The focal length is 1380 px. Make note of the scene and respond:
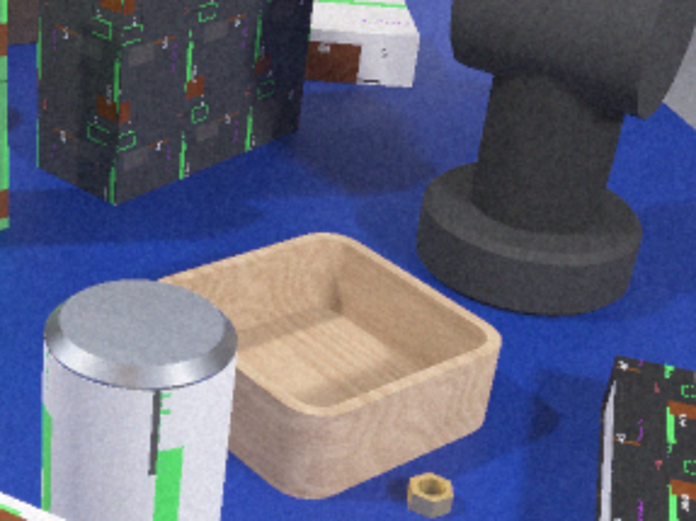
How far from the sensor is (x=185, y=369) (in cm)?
36.0

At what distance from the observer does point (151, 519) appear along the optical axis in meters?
0.376

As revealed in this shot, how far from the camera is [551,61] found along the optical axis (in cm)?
63.4

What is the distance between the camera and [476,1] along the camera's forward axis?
637mm

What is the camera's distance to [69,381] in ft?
1.181

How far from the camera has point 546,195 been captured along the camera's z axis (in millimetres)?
669
